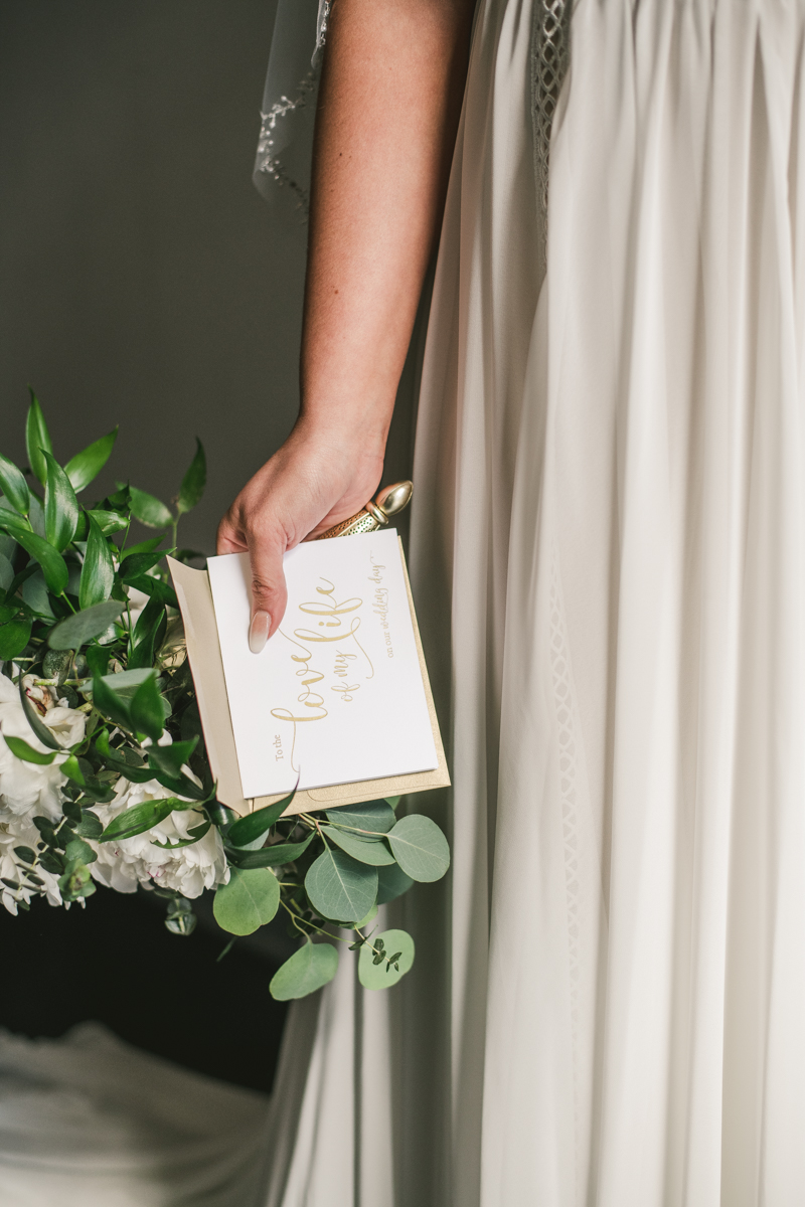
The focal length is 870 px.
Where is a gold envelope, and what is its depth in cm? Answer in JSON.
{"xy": [221, 717], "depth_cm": 49.2}
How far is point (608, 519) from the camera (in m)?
0.520
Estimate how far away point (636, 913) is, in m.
0.492
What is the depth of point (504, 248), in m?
0.551
